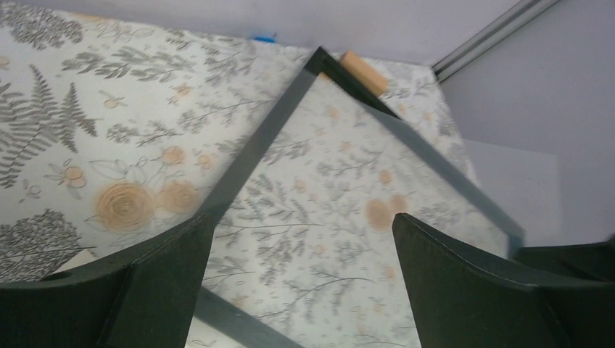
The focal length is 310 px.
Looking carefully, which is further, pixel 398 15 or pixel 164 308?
pixel 398 15

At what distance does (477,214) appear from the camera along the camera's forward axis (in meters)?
0.475

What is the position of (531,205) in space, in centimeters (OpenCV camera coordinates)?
(36.7, 4.6, 51.0)

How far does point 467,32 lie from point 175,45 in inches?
17.87

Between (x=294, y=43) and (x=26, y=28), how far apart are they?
26.4 centimetres

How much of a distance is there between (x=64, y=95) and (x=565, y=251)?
1.553 ft

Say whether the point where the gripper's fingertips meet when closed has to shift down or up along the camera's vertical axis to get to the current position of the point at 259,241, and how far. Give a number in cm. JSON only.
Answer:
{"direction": "down", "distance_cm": 4.0}

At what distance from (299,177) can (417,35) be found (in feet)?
1.023

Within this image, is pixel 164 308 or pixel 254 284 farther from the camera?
pixel 254 284

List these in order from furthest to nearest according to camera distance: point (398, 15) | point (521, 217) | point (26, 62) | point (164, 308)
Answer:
point (521, 217), point (398, 15), point (26, 62), point (164, 308)

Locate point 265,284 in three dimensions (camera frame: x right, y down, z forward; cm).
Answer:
(-3.9, 9.4, 27.4)

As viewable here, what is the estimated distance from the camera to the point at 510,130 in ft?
1.710

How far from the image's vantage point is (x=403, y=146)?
44.0 centimetres

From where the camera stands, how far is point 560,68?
0.456 m

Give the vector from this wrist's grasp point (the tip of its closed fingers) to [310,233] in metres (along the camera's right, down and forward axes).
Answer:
(0.003, 0.037, 0.166)

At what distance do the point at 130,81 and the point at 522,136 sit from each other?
22.09 inches

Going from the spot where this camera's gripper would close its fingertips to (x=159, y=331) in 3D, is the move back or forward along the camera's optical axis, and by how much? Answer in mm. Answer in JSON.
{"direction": "back", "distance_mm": 55}

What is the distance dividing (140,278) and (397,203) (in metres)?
0.349

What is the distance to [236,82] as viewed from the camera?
333 mm

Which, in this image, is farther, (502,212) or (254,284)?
(502,212)

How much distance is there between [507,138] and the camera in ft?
1.728

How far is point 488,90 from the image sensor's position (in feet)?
1.775

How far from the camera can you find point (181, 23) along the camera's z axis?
0.319 metres

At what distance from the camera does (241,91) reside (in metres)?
0.332

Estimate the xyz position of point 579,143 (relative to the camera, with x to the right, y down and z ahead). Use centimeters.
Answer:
(39.5, -5.0, 45.0)

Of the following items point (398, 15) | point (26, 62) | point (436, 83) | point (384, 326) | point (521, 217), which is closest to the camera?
point (26, 62)

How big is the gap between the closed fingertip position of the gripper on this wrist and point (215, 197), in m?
0.151
